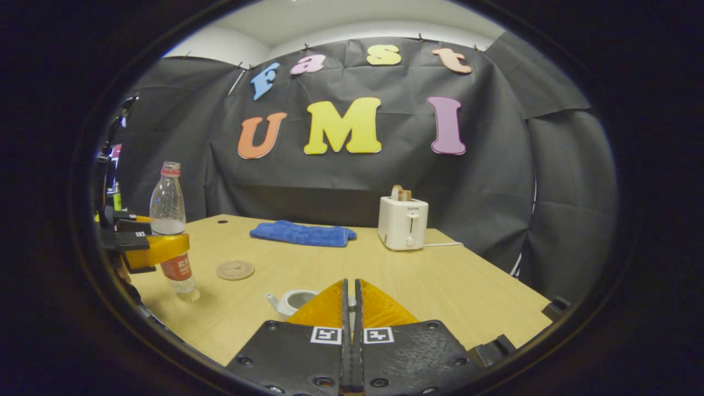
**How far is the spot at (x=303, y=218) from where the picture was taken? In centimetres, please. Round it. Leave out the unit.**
81

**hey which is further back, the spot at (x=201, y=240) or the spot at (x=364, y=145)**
spot at (x=364, y=145)

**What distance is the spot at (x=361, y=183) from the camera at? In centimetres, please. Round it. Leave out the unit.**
72

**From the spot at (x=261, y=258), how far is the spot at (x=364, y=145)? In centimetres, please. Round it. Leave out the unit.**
59

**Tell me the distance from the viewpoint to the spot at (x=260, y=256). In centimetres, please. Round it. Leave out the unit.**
42

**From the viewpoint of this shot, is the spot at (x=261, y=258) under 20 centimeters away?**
no

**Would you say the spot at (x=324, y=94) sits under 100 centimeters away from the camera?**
yes

